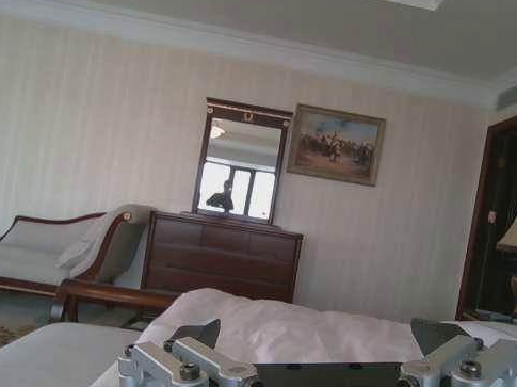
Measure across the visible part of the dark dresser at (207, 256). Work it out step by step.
Real size ≈ 113.9 cm
Edges: (147, 248), (297, 269)
Apparent size = √((297 - 147)² + (269 - 248)²) = 151 px
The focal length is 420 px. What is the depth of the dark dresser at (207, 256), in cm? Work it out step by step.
Depth = focal length · real size / apparent size = 420 · 113.9 / 151 = 316.8 cm
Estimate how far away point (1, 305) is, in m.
3.041
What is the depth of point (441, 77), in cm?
379.3
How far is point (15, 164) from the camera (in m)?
3.485
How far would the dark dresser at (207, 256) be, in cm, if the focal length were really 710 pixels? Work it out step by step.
Depth = focal length · real size / apparent size = 710 · 113.9 / 151 = 535.6 cm
